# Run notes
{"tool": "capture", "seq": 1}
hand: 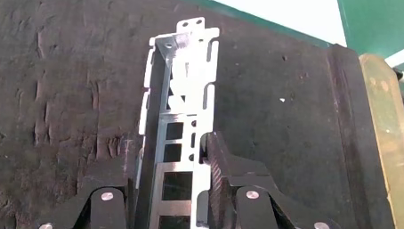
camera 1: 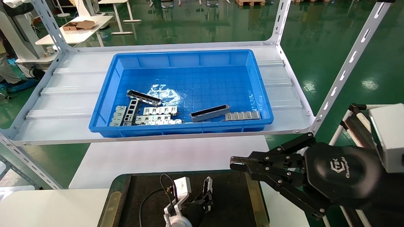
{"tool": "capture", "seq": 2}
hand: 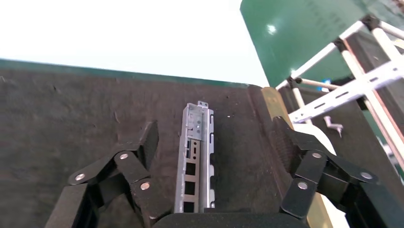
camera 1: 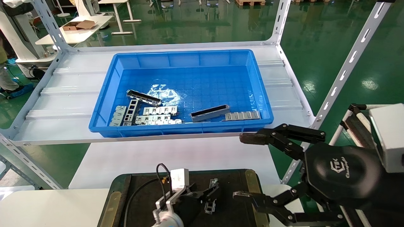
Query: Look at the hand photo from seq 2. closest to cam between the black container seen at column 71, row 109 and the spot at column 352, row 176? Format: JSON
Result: {"value": "spot at column 352, row 176"}
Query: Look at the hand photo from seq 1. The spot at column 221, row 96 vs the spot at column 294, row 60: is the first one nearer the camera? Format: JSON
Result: {"value": true}
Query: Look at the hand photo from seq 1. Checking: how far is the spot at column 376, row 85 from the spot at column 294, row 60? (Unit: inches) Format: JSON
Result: {"value_in": 2.5}
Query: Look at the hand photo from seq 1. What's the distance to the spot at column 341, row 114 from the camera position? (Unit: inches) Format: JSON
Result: {"value_in": 10.7}
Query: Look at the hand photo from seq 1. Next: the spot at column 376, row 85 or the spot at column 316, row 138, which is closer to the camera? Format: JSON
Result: {"value": "spot at column 316, row 138"}
